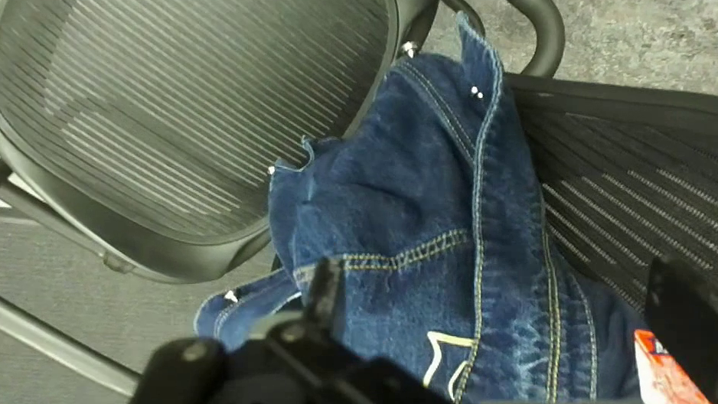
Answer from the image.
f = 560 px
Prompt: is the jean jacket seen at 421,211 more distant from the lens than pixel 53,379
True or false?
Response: False.

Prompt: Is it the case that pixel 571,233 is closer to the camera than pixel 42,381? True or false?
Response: True.

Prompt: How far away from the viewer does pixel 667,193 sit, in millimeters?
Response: Close to 320 millimetres.

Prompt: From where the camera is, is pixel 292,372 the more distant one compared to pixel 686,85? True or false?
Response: False.

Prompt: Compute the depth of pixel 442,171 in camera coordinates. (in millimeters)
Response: Maybe 365 millimetres.

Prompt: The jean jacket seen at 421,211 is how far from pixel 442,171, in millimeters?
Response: Around 35 millimetres, point to point.

